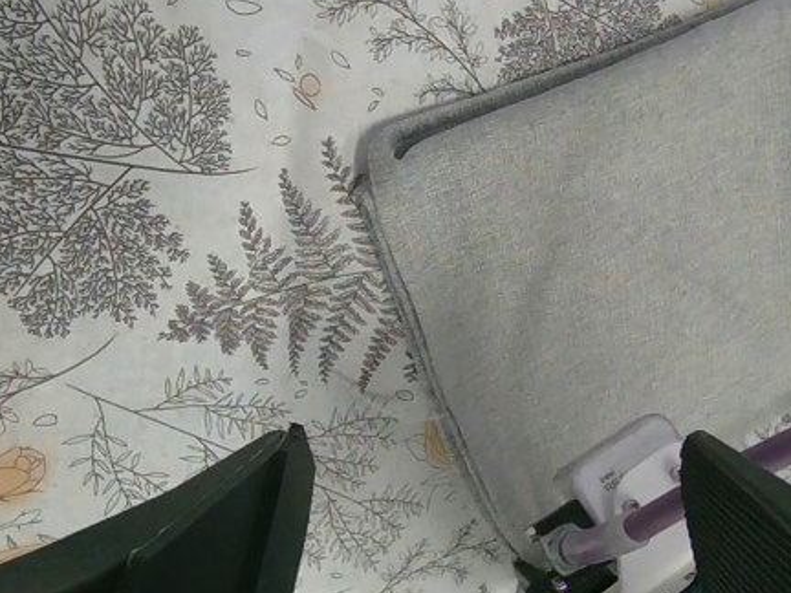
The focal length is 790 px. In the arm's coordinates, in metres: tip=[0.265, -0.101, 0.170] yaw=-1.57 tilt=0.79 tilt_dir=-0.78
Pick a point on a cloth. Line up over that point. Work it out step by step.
Cloth: pixel (597, 207)
Going straight down, the gripper lands at: (226, 267)
Gap right in the picture ≈ 0.166 m
Gap up in the picture ≈ 0.004 m
Picture right, in the arm's axes = (cos(yaw), sin(yaw)) = (cos(-1.57), sin(-1.57)) = (0.001, -1.000)
Picture up, in the arm's axes = (-sin(yaw), cos(yaw)) = (1.000, 0.001)
Move = gap right × picture right + gap up × picture up = 0.166 × (0.001, -1.000) + 0.004 × (1.000, 0.001) = (0.004, -0.166) m
Goal = tip + move = (0.265, -0.101) + (0.004, -0.166) = (0.269, -0.267) m
Distance to move = √(0.004² + (-0.166)²) = 0.166 m
Lined up before moving (within 0.02 m)? 0.166 ≥ 0.02, so no
